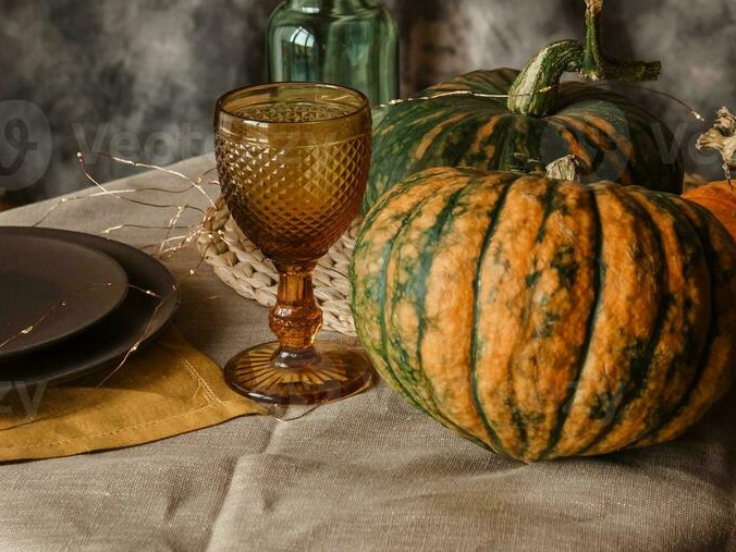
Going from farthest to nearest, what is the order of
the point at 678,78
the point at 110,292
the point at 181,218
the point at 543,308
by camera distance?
the point at 678,78 → the point at 181,218 → the point at 110,292 → the point at 543,308

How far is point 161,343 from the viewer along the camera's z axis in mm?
1058

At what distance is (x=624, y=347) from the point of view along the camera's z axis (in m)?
0.83

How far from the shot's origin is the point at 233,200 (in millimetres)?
965

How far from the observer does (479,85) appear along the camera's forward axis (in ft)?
3.87

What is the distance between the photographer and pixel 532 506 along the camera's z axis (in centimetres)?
85

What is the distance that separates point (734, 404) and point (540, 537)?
0.24 m

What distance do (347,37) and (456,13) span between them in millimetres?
812

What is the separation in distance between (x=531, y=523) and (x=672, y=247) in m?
0.19

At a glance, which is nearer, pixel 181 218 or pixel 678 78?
pixel 181 218

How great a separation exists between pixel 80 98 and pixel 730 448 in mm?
1686

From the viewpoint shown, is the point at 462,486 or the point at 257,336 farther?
the point at 257,336

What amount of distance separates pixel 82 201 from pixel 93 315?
1.26 ft

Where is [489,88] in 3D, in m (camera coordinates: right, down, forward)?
(0.10, -0.16, 1.17)

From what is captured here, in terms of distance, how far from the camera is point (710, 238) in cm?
87

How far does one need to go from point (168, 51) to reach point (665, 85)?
0.83m

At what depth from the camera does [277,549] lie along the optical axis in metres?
0.81

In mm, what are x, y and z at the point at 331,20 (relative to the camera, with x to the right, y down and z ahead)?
(-36, -252, 1342)

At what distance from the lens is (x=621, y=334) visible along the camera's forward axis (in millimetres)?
826

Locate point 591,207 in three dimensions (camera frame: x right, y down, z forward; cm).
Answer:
(14, -4, 85)

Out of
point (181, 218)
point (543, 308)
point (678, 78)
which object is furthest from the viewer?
point (678, 78)

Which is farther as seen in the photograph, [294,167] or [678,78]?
[678,78]

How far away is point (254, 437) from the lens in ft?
3.09
